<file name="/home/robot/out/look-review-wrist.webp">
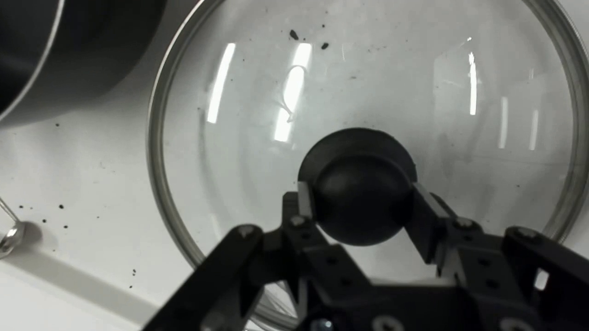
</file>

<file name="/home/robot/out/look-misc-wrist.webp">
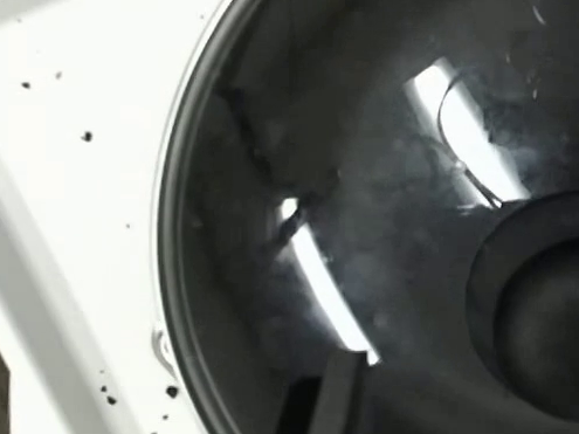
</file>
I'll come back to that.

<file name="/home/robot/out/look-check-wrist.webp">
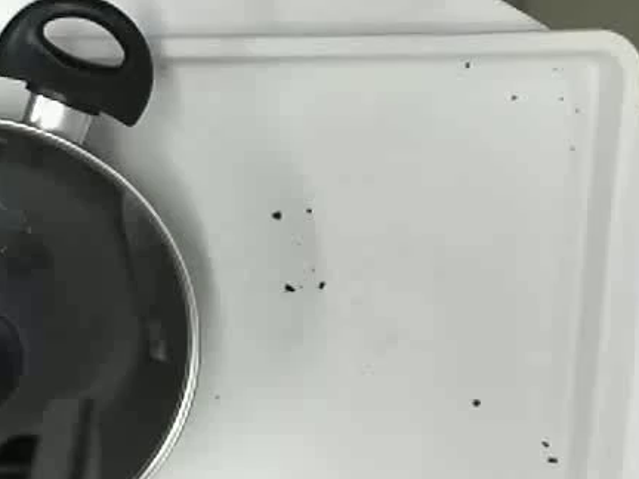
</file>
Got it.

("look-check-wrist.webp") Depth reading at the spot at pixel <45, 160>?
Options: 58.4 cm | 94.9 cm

58.4 cm

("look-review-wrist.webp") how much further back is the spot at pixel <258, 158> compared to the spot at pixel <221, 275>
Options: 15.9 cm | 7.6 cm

15.9 cm

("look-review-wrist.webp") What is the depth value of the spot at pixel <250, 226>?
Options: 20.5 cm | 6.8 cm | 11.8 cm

11.8 cm

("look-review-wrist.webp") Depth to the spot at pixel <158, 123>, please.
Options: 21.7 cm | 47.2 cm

21.7 cm

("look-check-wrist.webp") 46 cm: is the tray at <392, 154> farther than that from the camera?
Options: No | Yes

Yes

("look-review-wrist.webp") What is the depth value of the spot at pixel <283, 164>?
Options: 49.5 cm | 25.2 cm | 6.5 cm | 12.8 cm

25.2 cm

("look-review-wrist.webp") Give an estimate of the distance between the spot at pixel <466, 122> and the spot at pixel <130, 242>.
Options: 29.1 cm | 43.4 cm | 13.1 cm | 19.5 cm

29.1 cm

